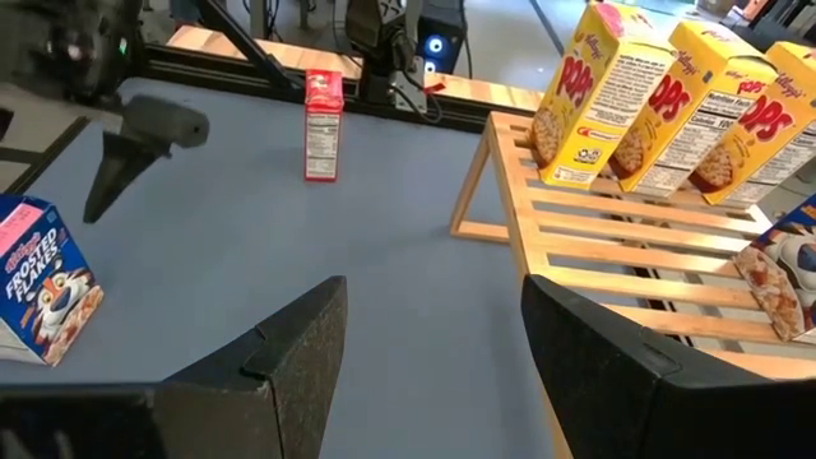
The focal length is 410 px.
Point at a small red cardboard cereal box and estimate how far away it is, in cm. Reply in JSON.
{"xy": [324, 82], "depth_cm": 48.0}
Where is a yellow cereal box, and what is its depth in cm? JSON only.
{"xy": [718, 78], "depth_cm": 27.9}
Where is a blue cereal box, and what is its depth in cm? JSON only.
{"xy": [52, 292], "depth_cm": 31.3}
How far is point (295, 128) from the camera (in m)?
0.630
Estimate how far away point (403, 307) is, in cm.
45.0
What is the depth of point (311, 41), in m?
2.222
